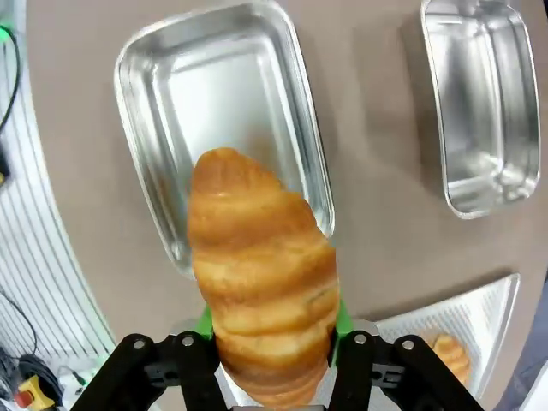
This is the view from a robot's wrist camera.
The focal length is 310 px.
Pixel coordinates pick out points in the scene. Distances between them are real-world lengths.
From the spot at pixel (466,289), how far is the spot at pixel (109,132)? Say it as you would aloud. forty-three centimetres
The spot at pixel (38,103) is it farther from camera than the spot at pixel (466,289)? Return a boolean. false
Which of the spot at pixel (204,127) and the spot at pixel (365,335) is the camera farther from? the spot at pixel (204,127)
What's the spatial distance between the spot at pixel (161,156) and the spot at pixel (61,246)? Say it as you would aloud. thirty-three centimetres
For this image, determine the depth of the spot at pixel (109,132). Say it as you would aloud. twenty-five centimetres
